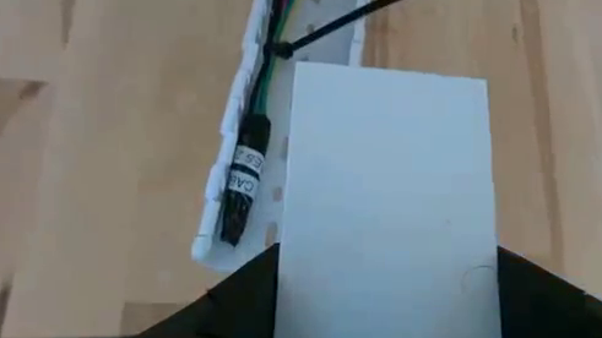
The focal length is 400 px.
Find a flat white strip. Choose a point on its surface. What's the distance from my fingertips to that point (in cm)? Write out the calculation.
Where the fingertips would meet: at (392, 265), depth ≈ 10.9 cm
Flat white strip: at (383, 197), depth ≈ 8.9 cm
Forward = object depth − fingertip depth = 8.9 − 10.9 = -2.0 cm
Right of the fingertips ≈ -0.4 cm
Down from the fingertips ≈ -1.8 cm
Total distance = √(forward² + right² + down²) = √((-2.0)² + (-0.4)² + (-1.8)²) = 2.7 cm
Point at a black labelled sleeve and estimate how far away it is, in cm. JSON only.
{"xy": [245, 172], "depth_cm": 18.4}
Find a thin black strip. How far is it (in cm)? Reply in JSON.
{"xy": [379, 4], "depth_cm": 24.1}
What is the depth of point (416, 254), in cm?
8.7
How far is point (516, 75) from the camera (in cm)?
25.2
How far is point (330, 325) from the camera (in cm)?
8.2
